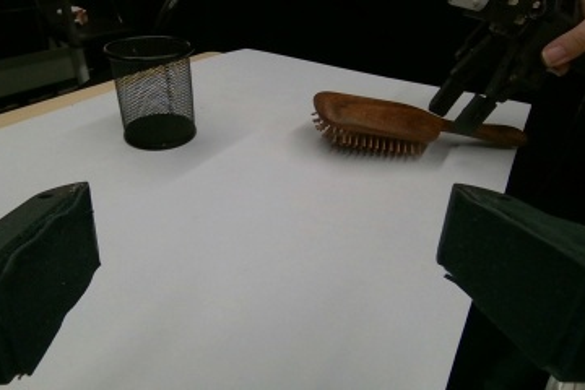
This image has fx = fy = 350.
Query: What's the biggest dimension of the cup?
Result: About 125 mm.
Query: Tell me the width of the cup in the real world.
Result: About 76 mm.
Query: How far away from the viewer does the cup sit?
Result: About 335 mm.
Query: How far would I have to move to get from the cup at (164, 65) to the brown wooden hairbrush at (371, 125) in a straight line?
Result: About 211 mm.
